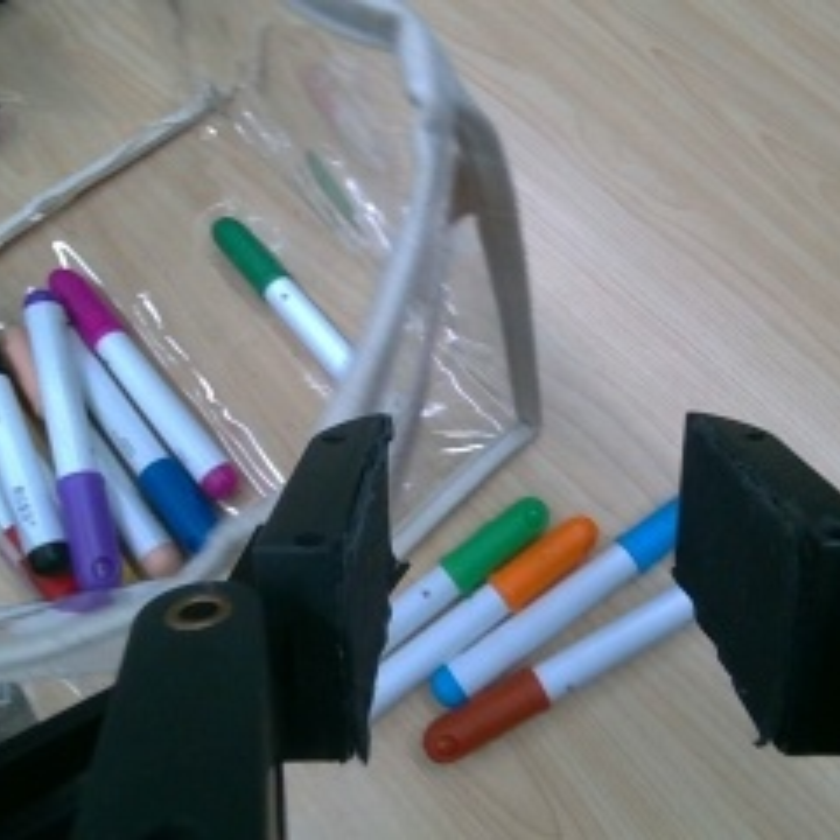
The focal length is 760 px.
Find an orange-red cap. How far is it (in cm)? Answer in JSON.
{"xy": [558, 551], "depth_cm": 29.1}
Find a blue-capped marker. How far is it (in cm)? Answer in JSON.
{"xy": [635, 551], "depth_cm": 29.1}
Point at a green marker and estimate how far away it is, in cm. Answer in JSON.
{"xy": [516, 526], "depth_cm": 29.4}
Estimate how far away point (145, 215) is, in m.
0.36
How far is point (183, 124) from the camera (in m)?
0.38
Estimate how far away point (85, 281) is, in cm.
33.7
